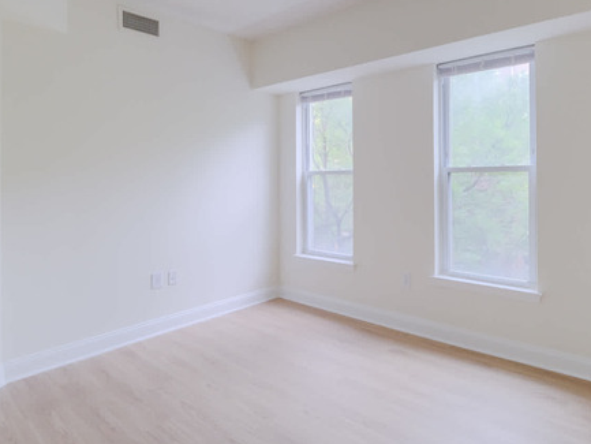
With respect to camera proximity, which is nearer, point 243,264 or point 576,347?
point 576,347

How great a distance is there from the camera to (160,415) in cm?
252

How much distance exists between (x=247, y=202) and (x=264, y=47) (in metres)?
1.63

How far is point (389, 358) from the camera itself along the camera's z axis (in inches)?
122

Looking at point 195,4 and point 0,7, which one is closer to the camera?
point 0,7

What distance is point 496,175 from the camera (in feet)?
10.1

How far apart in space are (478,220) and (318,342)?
65.6 inches

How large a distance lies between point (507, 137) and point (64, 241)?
3418mm

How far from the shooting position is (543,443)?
1959mm

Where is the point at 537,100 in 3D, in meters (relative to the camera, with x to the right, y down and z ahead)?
(1.71, -0.86, 2.74)

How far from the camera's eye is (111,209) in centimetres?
360

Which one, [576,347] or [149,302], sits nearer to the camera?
[576,347]

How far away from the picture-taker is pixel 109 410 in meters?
2.62

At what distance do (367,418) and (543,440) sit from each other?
92 cm

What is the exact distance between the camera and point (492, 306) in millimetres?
3052

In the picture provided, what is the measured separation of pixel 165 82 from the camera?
386 centimetres

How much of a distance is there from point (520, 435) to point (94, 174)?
3410mm

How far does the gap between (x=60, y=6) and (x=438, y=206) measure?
3.20m

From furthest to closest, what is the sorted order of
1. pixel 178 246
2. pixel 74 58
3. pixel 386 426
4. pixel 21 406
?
pixel 178 246 > pixel 74 58 > pixel 21 406 > pixel 386 426

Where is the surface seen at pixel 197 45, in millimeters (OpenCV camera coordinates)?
(-891, -1649, 4064)

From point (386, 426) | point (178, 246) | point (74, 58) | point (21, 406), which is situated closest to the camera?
point (386, 426)

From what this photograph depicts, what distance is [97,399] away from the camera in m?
2.77

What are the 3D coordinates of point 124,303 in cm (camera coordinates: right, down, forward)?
(-140, 69, 373)
